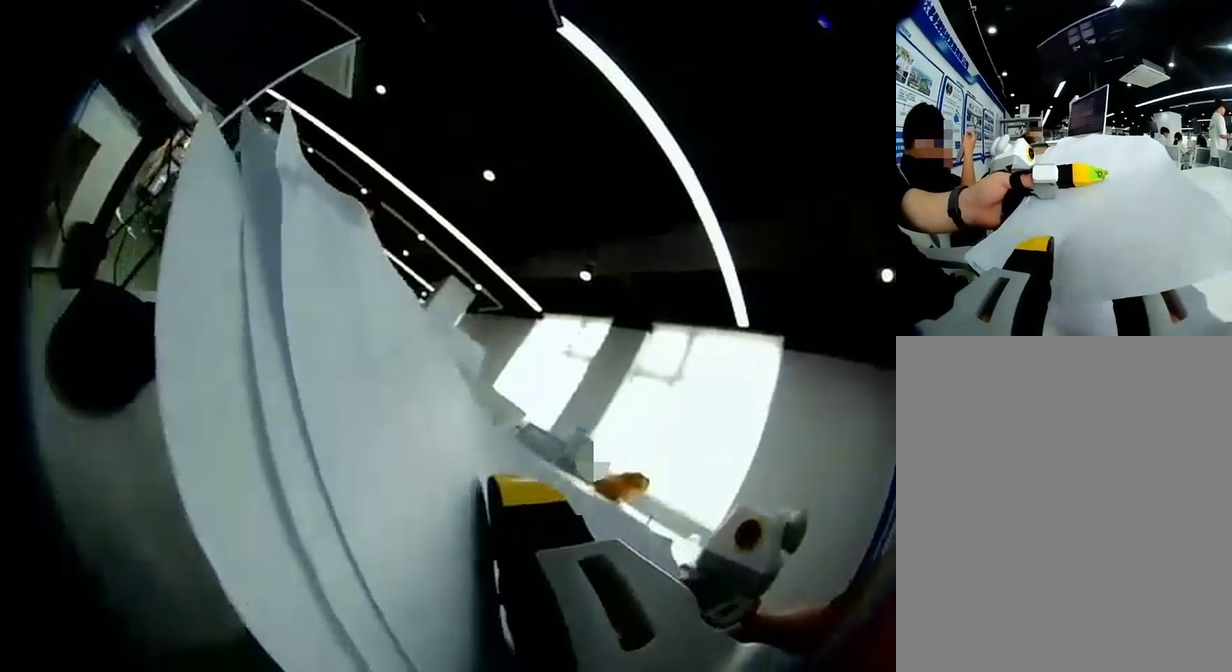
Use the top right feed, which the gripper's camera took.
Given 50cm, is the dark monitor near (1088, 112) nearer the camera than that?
No.

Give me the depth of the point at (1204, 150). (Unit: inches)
60.2in.

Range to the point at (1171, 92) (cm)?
307.6cm.

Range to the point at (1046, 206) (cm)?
18.3cm.

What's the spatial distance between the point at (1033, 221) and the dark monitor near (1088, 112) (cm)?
61.4cm.

